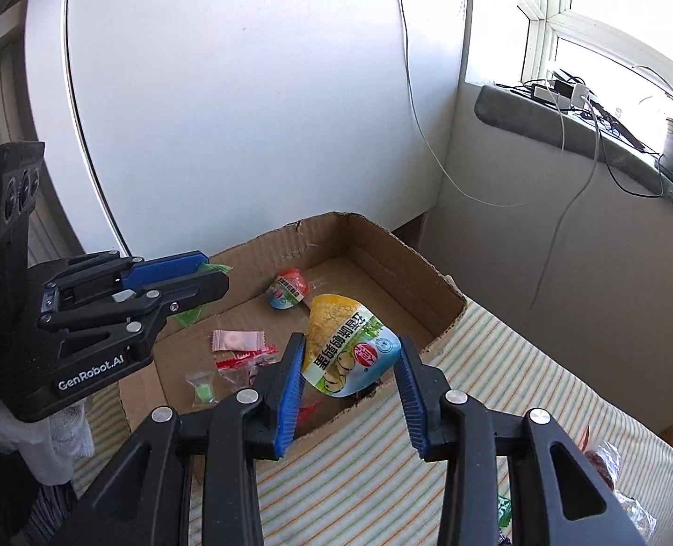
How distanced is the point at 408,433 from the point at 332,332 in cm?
13.9

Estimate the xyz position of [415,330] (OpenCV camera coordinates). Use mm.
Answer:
(72, 53, 256)

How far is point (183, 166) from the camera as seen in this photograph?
0.789 ft

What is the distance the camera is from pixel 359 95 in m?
0.33

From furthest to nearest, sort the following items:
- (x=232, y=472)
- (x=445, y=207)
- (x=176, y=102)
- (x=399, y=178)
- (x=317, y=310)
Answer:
1. (x=445, y=207)
2. (x=399, y=178)
3. (x=176, y=102)
4. (x=317, y=310)
5. (x=232, y=472)

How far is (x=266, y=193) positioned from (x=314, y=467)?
0.29 metres

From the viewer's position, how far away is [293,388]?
3.50 inches

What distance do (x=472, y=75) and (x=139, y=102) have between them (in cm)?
58.9

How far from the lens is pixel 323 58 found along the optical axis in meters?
0.27

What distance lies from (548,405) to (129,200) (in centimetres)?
43.5

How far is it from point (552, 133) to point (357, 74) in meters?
0.36

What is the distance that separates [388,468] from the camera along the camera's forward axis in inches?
6.73

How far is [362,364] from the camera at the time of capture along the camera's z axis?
0.11m

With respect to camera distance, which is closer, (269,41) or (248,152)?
(269,41)

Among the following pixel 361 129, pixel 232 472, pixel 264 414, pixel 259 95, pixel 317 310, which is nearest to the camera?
pixel 232 472

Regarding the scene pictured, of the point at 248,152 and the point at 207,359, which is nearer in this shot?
the point at 207,359

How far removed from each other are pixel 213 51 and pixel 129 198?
0.16 m

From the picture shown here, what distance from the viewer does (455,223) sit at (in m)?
0.63

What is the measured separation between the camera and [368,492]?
0.517 feet

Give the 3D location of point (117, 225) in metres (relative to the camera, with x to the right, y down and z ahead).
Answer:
(-0.214, -0.045, 0.218)

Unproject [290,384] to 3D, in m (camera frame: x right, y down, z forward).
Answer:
(-0.015, 0.036, 0.087)

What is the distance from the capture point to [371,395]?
0.15 meters
